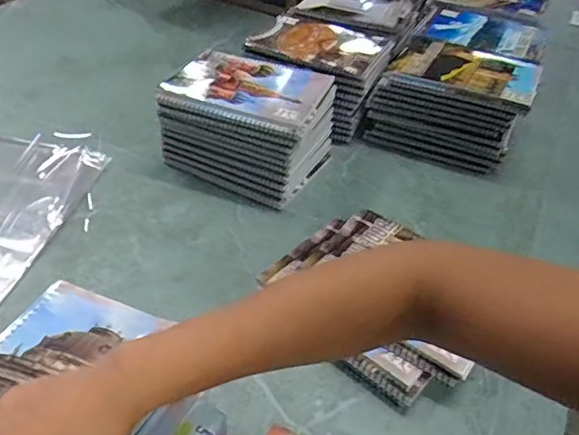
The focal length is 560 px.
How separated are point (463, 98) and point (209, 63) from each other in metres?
0.37

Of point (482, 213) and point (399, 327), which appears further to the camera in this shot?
point (482, 213)

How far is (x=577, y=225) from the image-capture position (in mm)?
778

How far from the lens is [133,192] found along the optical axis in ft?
2.47

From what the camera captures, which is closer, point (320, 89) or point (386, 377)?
point (386, 377)

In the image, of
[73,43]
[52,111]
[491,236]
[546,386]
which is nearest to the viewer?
[546,386]

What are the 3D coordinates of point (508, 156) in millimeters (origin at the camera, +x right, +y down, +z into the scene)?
(339, -94, 861)

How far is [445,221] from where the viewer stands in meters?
0.76

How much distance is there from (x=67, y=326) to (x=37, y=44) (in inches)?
34.26

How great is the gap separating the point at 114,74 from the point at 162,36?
20.3 centimetres

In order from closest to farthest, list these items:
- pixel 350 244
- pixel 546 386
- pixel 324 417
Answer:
pixel 546 386
pixel 324 417
pixel 350 244

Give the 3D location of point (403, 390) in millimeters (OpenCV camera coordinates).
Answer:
(106, 161, 518)

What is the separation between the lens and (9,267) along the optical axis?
631mm

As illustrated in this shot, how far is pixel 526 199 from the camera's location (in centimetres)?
81.1

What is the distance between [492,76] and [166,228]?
53.1 centimetres

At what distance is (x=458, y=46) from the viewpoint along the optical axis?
36.20 inches

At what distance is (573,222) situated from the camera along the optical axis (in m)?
0.78

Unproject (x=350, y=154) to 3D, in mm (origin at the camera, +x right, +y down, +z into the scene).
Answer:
(96, -98, 866)

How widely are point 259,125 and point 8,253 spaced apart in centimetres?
33.3

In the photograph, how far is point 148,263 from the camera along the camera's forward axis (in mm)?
653

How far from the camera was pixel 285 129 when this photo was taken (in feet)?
2.24

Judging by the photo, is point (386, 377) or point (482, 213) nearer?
point (386, 377)

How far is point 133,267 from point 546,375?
46.2cm
